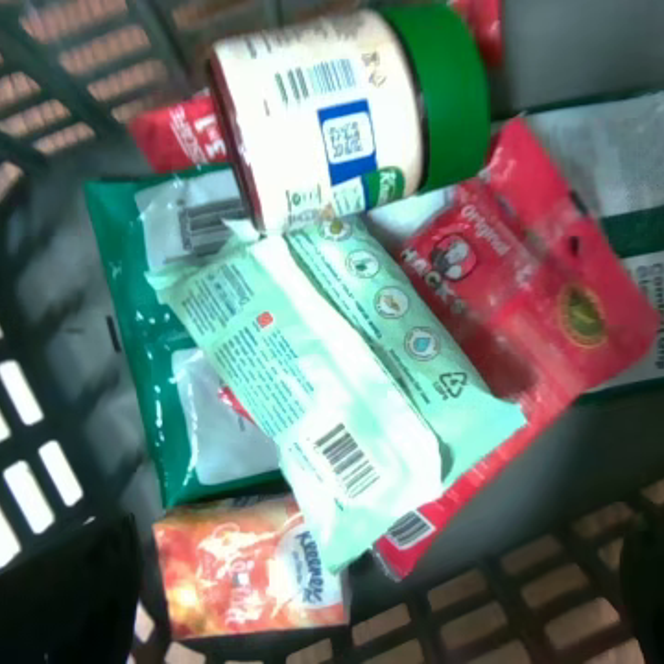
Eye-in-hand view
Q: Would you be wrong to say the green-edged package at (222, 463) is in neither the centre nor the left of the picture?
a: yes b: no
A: a
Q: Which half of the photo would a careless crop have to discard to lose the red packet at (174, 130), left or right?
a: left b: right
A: a
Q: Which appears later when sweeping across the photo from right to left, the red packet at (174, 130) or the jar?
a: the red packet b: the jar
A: a
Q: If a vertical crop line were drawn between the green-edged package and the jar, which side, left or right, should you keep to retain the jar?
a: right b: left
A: a
